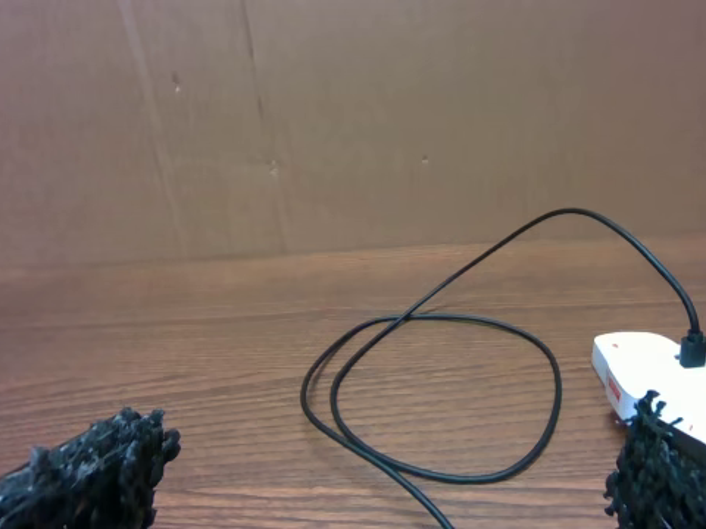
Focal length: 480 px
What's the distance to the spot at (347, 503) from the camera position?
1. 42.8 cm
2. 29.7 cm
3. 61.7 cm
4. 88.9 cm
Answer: 2. 29.7 cm
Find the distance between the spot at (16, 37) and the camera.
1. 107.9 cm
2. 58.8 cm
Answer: 2. 58.8 cm
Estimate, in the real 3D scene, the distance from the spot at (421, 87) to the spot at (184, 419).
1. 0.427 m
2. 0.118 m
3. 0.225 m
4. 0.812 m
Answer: 1. 0.427 m
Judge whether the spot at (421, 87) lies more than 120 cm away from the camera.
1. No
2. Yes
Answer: 1. No
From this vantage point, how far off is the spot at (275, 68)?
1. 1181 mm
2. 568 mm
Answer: 2. 568 mm
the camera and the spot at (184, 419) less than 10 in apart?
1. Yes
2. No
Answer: 2. No
